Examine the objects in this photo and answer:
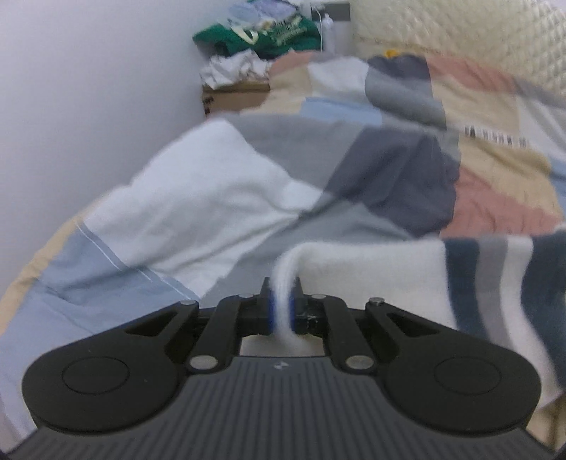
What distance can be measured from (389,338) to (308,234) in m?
0.20

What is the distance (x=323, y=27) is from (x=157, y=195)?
1.03m

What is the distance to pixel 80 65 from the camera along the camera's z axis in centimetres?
49.5

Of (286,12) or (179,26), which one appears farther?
(286,12)

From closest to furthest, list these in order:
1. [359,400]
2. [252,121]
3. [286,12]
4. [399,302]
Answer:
[359,400], [399,302], [252,121], [286,12]

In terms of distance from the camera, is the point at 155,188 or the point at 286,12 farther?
the point at 286,12

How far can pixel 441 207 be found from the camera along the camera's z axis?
0.28 meters

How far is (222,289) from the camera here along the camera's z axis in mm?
242

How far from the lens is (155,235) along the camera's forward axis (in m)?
0.24

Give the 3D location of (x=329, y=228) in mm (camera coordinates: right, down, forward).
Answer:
(48, 6, 274)

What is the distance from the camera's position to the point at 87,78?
53.4cm

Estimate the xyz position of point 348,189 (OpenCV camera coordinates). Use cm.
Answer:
(7.4, -3.7, 29.2)

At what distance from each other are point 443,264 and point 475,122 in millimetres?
403

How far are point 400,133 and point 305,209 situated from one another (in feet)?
0.55

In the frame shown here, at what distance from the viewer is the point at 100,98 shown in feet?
1.98

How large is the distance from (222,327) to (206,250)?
0.20 meters

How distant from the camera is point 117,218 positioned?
8.88 inches

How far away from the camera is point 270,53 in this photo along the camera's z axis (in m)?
0.81

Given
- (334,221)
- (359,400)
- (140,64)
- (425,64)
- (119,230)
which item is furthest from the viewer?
(140,64)

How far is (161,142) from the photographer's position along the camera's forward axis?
0.84m

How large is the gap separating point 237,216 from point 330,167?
121 millimetres

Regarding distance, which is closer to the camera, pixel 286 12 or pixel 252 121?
pixel 252 121

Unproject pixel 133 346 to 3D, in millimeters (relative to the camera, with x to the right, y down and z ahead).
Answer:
(-42, 35, 60)
